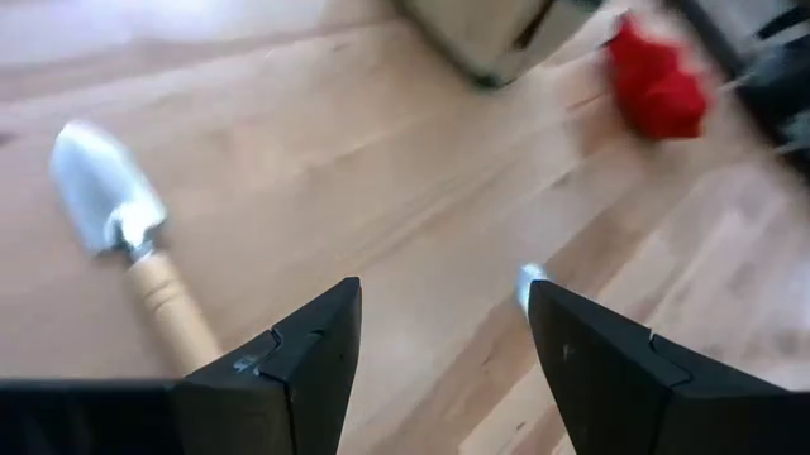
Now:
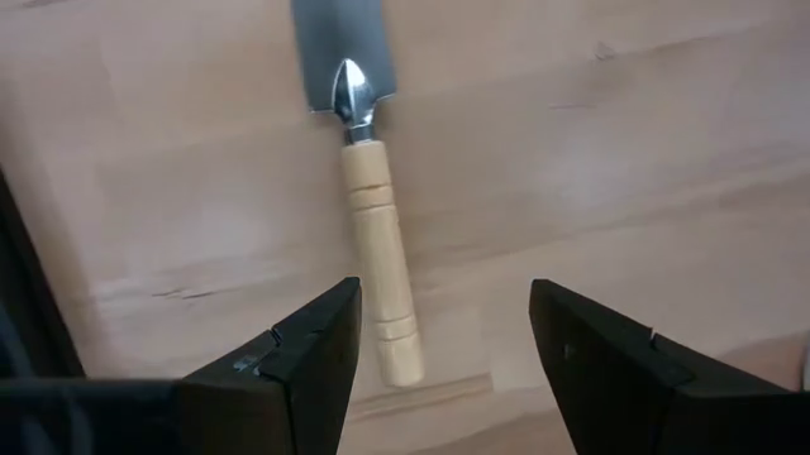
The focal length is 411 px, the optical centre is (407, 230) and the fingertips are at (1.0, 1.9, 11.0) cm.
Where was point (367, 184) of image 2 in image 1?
[158, 284]
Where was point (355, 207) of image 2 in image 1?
[152, 307]
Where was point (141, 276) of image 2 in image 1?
out of view
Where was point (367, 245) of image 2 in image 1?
[173, 332]
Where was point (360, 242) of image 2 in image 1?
[166, 336]
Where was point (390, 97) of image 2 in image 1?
[163, 225]
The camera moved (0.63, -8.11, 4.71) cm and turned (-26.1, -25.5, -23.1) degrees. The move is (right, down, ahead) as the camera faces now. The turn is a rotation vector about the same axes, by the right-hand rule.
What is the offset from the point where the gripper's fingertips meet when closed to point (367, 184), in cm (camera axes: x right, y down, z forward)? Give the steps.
Match in image 1: (158, 284)
Lens distortion: small
With the camera's turn undone = (158, 284) rotated by (26.1, 25.5, 23.1) degrees = (389, 37)
Parallax in y = 37 - 184 = -147 px
Pixels from centre = 37 - 230 = -193 px
Depth = (focal length · move down - pixels from centre · move ahead) / parallax = (411 · (-8.11) - (-193) · 4.71) / (-147) = (-3333.21 - (-909.03)) / (-147) = -2424.18 / (-147) = 16.5 cm
Right of the camera = (x - centre x) · depth / focal length = (367 - 407) · 16.5 / 411 = -1.6 cm
Down from the camera = (y - centre y) · depth / focal length = (184 - 230) · 16.5 / 411 = -1.8 cm
From the fingertips = (right, down, depth) - fingertips = (-1.6, -1.8, 16.5) - (1.0, 1.9, 11.0) = (-2.6, -3.7, 5.5) cm
Is that point where the fingertips would close? no
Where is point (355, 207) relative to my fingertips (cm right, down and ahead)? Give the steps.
Match in image 1: (152, 307)
Lens distortion: small
With the camera's turn undone = (152, 307) rotated by (26.1, 25.5, 23.1) degrees = (380, 57)
Parallax in y = 57 - 207 = -150 px
Pixels from centre = 57 - 230 = -173 px
Depth = (focal length · move down - pixels from centre · move ahead) / parallax = (411 · (-8.11) - (-173) · 4.71) / (-150) = (-3333.21 - (-814.83)) / (-150) = -2518.38 / (-150) = 16.8 cm
Right of the camera = (x - centre x) · depth / focal length = (355 - 407) · 16.8 / 411 = -2.1 cm
Down from the camera = (y - centre y) · depth / focal length = (207 - 230) · 16.8 / 411 = -0.9 cm
From the fingertips = (right, down, depth) - fingertips = (-2.1, -0.9, 16.8) - (1.0, 1.9, 11.0) = (-3.1, -2.8, 5.8) cm
Is that point where the fingertips would close? no
